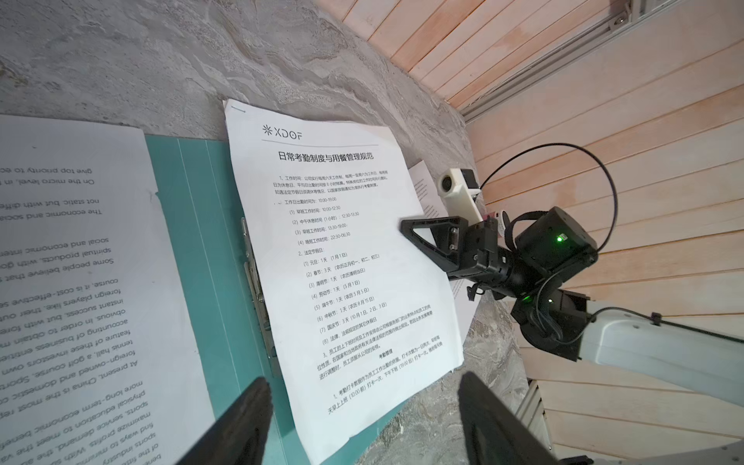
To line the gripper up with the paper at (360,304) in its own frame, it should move 1 millimetre left and 94 millimetres down.
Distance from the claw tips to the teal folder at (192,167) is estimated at 217 millimetres.
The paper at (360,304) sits 184 millimetres from the gripper's fingertips.
